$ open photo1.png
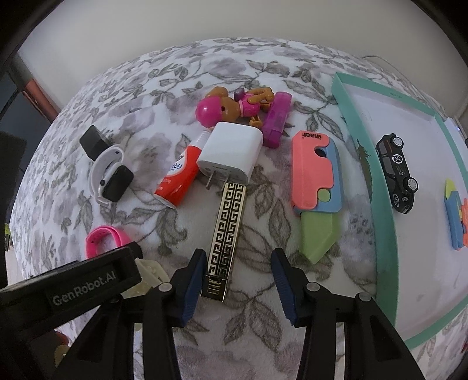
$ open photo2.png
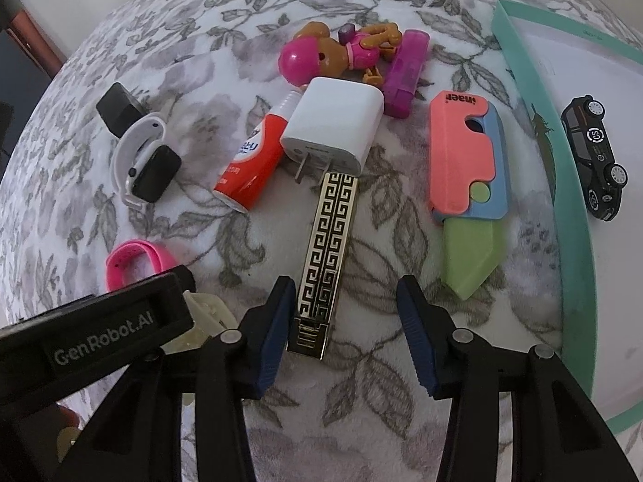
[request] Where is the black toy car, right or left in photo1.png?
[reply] right
